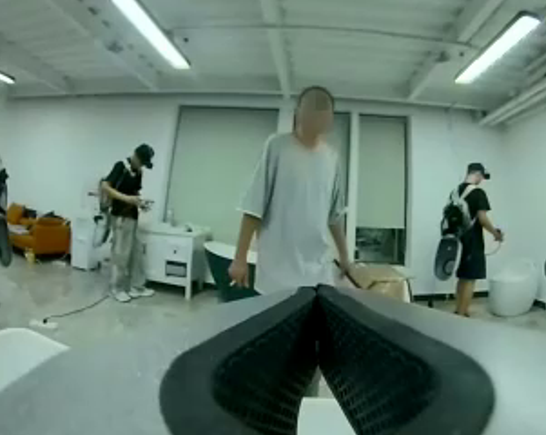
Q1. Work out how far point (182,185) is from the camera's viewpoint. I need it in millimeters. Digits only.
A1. 3788

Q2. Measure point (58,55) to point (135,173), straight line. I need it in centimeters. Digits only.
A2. 222.4

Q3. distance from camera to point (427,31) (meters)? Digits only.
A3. 1.901

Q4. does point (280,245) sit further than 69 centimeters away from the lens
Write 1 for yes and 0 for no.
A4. 1

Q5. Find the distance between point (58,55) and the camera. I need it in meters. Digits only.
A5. 2.872

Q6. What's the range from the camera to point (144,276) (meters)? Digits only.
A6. 3.244

